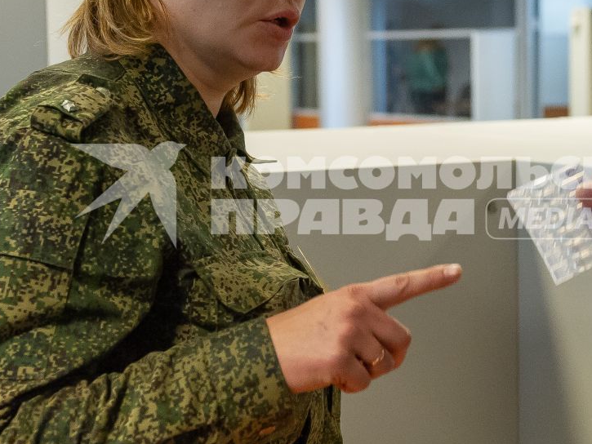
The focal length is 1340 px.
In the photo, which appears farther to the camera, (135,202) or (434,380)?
(434,380)

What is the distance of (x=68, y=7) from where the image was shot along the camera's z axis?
9.07 feet

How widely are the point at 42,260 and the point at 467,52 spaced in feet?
39.9

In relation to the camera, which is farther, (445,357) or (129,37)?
(445,357)

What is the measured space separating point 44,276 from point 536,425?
123 centimetres

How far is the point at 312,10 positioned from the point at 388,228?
14077 millimetres

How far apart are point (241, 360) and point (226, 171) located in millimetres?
335

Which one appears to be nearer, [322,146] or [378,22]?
[322,146]

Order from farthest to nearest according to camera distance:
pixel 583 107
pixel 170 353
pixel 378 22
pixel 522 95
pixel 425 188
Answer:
pixel 378 22
pixel 522 95
pixel 583 107
pixel 425 188
pixel 170 353

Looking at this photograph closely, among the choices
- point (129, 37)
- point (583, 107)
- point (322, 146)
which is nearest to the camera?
point (129, 37)

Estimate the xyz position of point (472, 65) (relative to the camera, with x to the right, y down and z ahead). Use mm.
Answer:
(1600, -1419, 12040)

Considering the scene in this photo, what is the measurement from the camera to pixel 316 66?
15.1 m

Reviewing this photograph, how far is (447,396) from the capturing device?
6.98 feet

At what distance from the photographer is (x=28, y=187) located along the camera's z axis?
1.15 m

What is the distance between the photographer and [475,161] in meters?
2.07

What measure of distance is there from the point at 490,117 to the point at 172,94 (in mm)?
10966

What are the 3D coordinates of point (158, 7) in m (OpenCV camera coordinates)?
(-0.14, -0.22, 1.38)

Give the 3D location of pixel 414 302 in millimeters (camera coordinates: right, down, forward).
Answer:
(185, 125, 2085)

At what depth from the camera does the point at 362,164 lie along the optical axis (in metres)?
2.03

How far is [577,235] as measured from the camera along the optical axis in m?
1.49

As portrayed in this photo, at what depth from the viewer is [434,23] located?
1364 cm

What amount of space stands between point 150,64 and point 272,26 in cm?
13

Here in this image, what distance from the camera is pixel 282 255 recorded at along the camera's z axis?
4.65 feet
